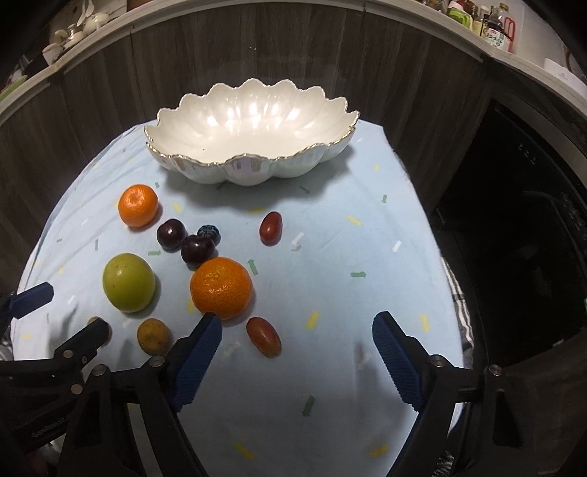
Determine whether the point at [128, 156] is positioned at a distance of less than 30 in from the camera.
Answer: Yep
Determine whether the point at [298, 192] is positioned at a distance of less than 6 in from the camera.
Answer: Nope
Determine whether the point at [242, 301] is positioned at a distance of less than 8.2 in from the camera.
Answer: Yep
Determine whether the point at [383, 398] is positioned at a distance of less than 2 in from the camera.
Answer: Nope
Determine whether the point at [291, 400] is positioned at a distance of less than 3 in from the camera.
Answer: Nope
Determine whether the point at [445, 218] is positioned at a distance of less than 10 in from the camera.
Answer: Nope
